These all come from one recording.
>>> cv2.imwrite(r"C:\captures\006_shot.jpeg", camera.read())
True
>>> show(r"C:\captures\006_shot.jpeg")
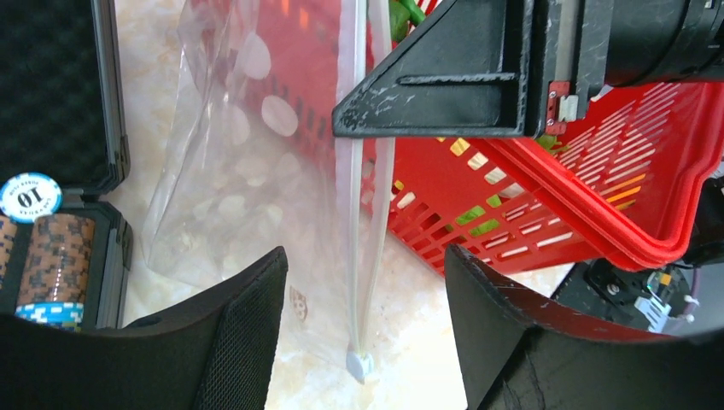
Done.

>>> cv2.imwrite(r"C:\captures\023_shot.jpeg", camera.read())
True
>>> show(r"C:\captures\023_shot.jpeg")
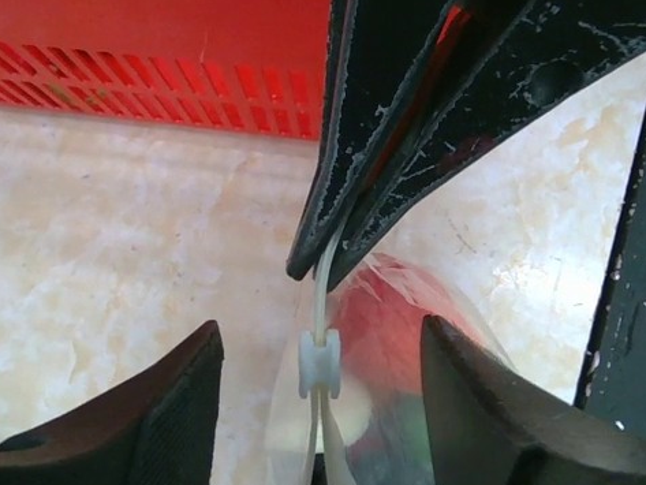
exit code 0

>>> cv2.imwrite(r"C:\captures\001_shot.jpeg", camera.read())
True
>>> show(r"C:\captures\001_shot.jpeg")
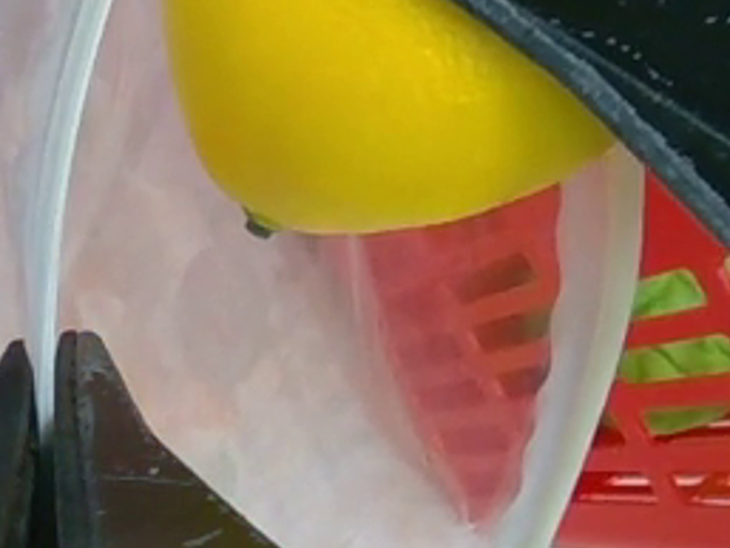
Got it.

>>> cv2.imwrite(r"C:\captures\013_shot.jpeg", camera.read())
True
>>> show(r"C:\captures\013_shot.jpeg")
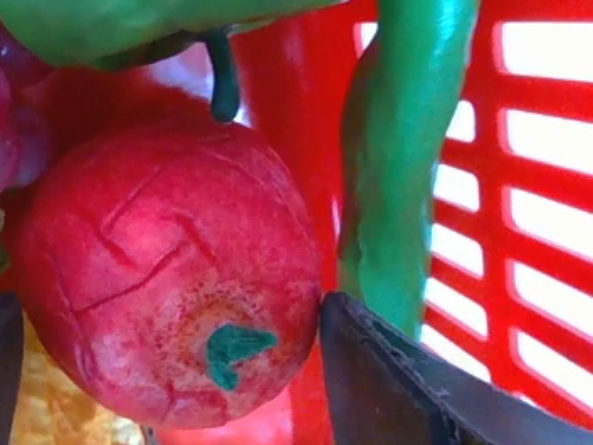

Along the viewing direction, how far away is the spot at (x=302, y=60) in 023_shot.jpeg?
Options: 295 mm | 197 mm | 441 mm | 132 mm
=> 295 mm
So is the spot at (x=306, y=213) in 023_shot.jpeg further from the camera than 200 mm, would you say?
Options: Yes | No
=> No
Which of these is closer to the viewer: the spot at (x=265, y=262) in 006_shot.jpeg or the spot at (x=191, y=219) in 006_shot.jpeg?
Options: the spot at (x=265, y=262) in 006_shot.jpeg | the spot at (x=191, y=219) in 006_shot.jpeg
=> the spot at (x=265, y=262) in 006_shot.jpeg
